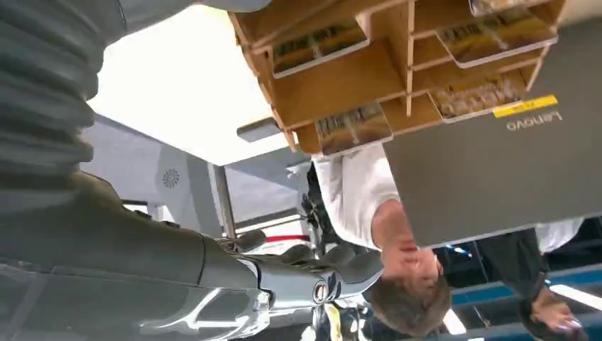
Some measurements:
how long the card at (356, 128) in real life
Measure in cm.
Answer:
Roughly 5.4 cm at its longest.
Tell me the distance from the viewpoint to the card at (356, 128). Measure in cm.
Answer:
It's 24.1 cm away.
